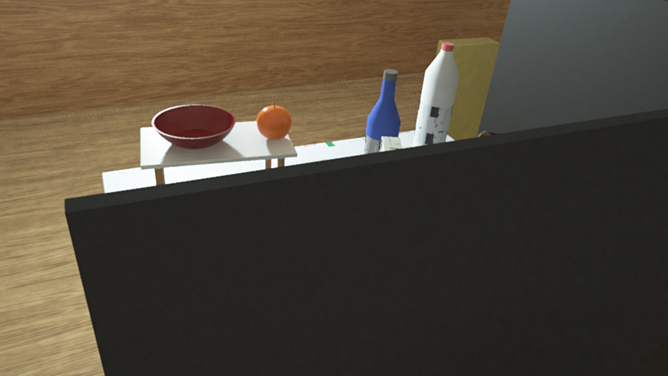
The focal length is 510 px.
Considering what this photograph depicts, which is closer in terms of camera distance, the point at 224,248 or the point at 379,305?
the point at 224,248

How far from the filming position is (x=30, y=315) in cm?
202.9

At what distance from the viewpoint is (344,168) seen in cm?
46.5

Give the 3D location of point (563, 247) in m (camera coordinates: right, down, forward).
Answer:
(0.312, 0.081, 0.694)

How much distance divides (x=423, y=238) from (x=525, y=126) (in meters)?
1.091

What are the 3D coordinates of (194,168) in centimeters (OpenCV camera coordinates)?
(-35.1, -4.8, 128.3)

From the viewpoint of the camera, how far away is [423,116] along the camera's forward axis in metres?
1.376

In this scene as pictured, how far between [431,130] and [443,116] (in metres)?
0.050

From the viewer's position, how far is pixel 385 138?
1.092m

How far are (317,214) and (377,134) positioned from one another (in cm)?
69.9

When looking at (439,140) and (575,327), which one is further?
(439,140)

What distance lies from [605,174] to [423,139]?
77.0 centimetres

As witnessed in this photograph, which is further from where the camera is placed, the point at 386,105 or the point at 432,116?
the point at 432,116

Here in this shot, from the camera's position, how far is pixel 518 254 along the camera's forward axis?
65.7 cm

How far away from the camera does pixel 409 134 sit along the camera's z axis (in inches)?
61.06

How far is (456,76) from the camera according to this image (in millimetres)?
1315

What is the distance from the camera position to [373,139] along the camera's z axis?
1164 mm
